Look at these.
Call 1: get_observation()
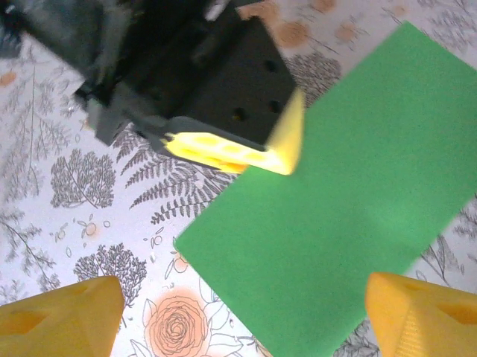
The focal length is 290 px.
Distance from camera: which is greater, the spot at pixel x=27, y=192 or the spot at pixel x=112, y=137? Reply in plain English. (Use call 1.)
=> It would be the spot at pixel x=27, y=192.
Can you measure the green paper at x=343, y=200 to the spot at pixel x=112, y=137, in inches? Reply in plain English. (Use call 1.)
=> It comes to 4.5 inches.
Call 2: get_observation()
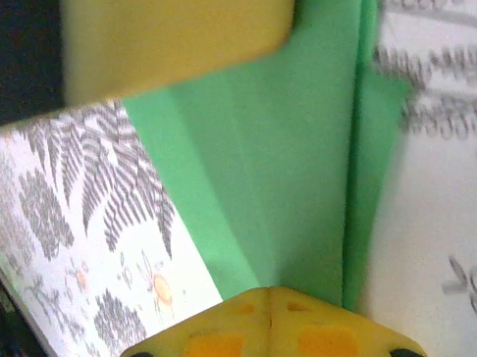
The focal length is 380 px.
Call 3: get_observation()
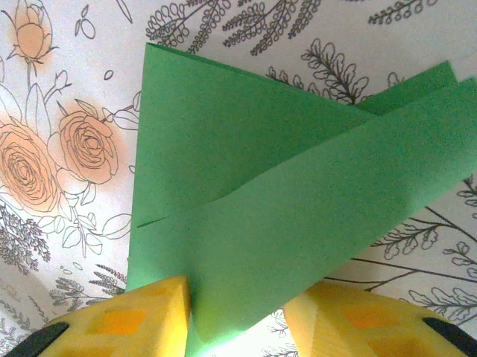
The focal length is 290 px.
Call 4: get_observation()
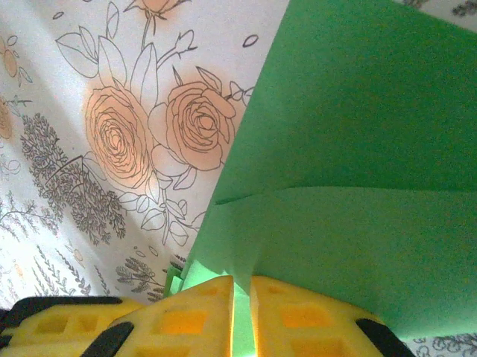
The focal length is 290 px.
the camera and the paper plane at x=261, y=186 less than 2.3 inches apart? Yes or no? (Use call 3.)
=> no
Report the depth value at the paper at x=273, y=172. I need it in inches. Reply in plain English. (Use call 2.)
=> Approximately 3.2 inches.
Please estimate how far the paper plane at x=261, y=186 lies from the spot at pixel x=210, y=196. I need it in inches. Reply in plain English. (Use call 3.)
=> Around 0.7 inches.
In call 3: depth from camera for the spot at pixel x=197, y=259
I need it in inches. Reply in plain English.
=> 3.5 inches from the camera.
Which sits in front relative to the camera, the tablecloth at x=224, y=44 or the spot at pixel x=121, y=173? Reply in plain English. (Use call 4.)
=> The tablecloth at x=224, y=44 is closer.
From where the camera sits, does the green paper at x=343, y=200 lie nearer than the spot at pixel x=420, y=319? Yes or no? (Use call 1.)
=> no
